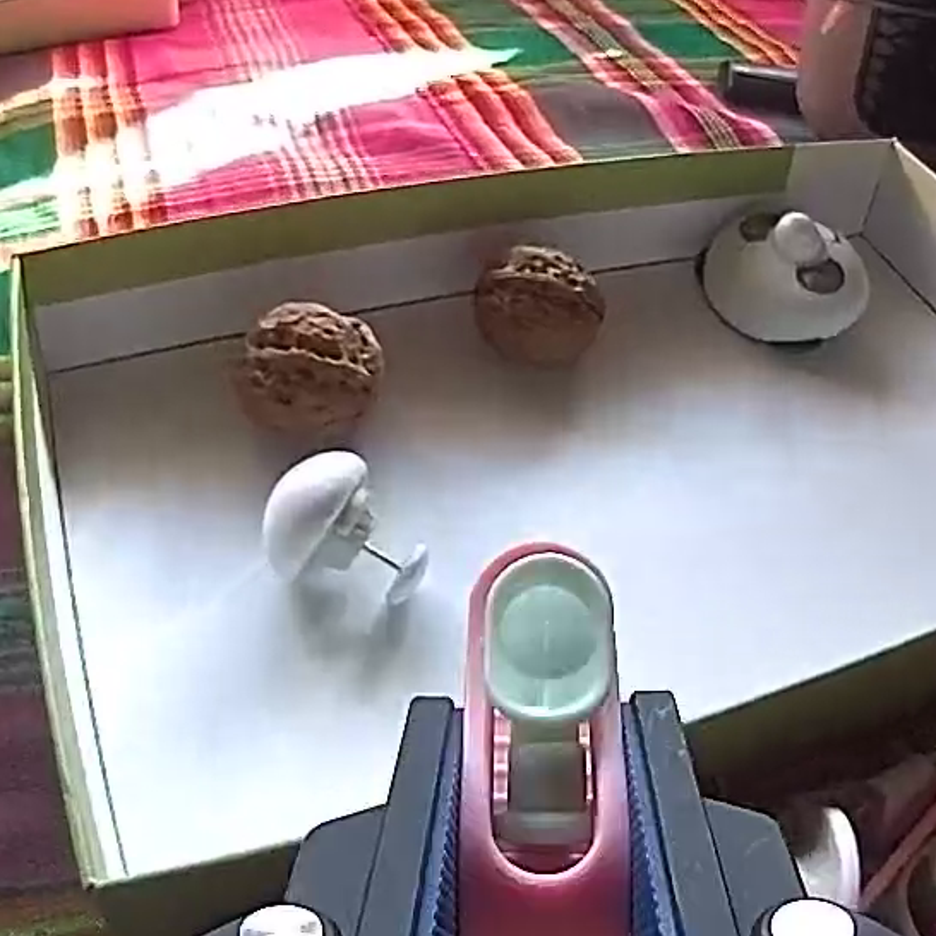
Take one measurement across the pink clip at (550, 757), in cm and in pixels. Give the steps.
Real span: about 1.7 cm
Edge pixels: (463, 757), (624, 757)
Apparent span = 624 - 463 = 161 px
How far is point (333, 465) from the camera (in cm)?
18.7
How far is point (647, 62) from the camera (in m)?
0.389
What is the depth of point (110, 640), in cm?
18.3
